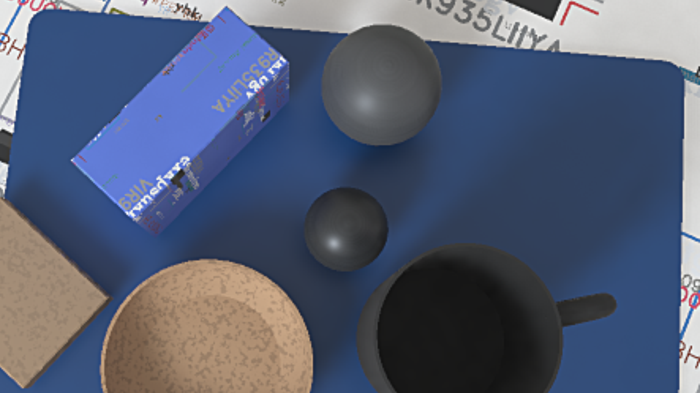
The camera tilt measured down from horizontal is 79°.
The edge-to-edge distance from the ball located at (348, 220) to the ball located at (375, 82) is 0.022m.
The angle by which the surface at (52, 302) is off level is 0°.
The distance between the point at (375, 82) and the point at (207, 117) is 0.075m.
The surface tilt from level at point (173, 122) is 0°.
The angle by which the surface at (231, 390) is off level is 0°.
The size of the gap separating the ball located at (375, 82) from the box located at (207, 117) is 0.015m.
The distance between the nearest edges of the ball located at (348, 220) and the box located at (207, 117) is 0.047m.
